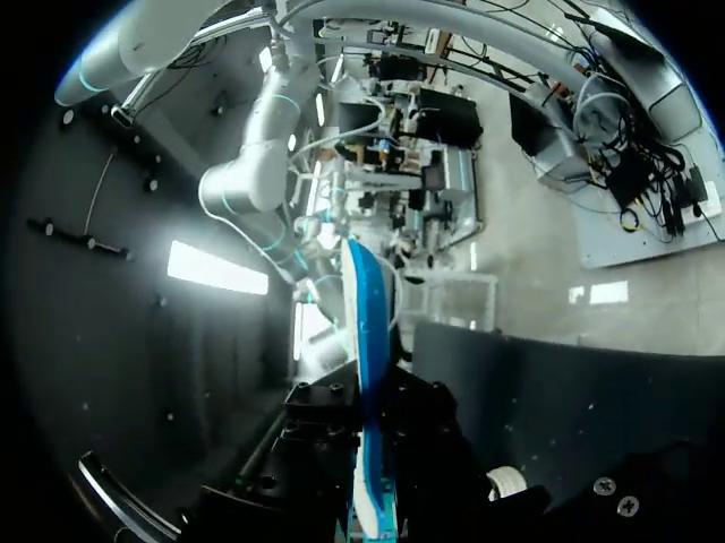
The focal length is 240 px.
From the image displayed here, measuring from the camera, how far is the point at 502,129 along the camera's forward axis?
1.311 m

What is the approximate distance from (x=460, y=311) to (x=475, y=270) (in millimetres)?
411

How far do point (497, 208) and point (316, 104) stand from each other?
6616 mm

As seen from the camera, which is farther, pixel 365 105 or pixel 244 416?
pixel 244 416

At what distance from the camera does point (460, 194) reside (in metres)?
1.777

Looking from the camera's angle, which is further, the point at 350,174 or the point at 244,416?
the point at 244,416

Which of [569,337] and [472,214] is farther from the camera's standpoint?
[472,214]

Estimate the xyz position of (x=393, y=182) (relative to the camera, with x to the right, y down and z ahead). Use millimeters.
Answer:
(188, -908, 2090)

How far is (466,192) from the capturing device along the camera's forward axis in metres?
1.746

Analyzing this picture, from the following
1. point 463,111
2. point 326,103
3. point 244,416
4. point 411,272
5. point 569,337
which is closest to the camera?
point 569,337

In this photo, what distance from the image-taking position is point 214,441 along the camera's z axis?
2494 mm

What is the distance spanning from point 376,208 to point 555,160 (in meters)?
3.826

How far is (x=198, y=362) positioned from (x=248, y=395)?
232.0 cm

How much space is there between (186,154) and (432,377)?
3.002 meters

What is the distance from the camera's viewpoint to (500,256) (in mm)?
1438

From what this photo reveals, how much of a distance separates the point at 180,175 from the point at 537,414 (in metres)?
3.221

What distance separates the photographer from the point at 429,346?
0.625 meters

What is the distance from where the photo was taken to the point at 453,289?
2169 millimetres

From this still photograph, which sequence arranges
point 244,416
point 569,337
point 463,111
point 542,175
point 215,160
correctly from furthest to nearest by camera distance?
1. point 244,416
2. point 215,160
3. point 463,111
4. point 569,337
5. point 542,175

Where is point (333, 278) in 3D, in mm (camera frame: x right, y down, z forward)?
(-110, -4, 658)

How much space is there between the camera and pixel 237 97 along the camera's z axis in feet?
8.559

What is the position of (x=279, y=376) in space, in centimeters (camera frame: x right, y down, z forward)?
(-256.4, 261.3, 580.5)

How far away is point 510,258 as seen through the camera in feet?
4.322
